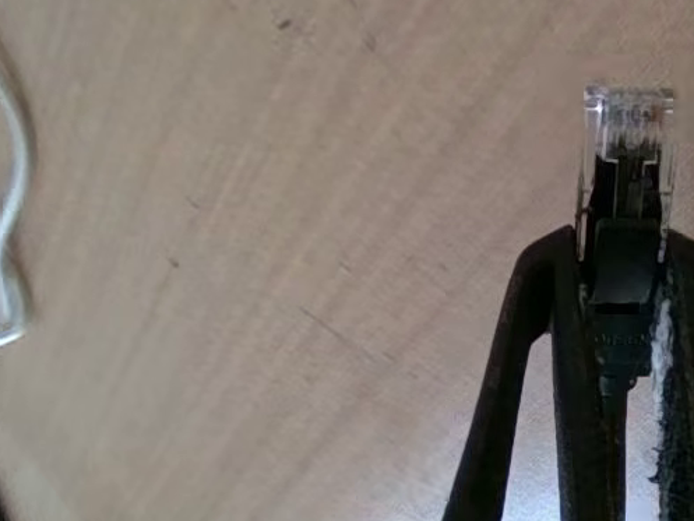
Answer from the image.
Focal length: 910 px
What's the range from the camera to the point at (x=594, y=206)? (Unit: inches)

4.7

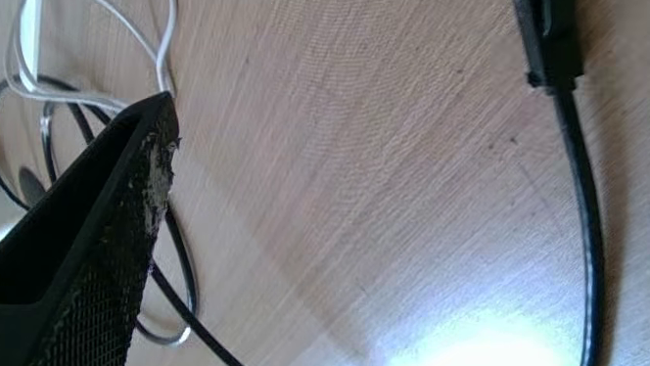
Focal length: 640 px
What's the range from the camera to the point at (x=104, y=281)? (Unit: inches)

3.5

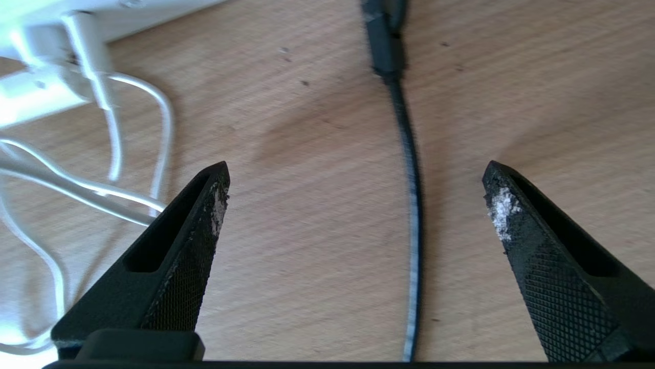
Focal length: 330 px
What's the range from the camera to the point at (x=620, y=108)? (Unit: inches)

4.7

